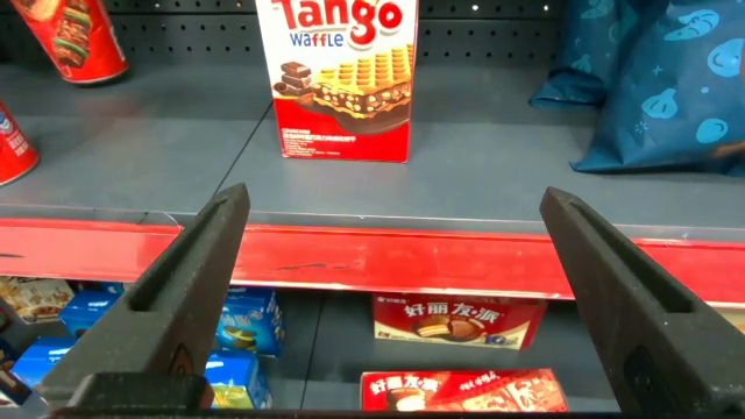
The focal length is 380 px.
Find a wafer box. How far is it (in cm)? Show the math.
Pixel: (340, 42)
Opposite edges: (270, 80), (412, 80)
Apparent size = 412 - 270 = 142 px
Physical size ≈ 10.3 cm
Distance from the camera = focal length × physical size / apparent size = 380 × 10.3 / 142 = 27.6 cm
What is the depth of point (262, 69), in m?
0.480
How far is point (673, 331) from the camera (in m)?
0.071
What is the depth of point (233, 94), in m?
0.417
